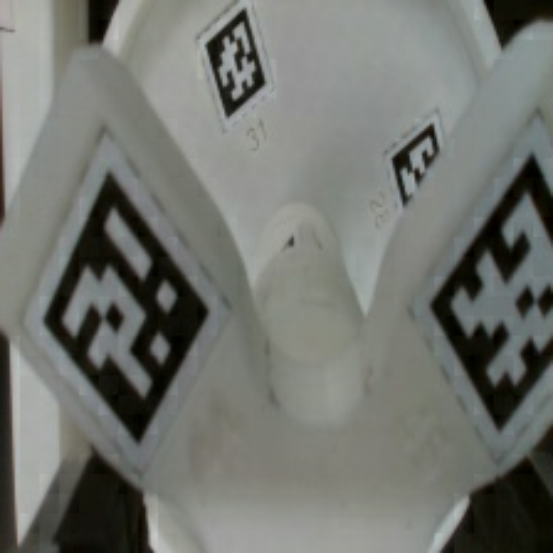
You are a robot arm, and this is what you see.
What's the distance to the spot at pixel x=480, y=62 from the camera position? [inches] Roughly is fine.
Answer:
7in
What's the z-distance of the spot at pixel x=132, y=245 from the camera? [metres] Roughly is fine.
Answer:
0.06m
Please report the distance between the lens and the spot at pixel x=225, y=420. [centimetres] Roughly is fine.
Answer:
7cm
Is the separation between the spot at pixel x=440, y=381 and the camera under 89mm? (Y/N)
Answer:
Y
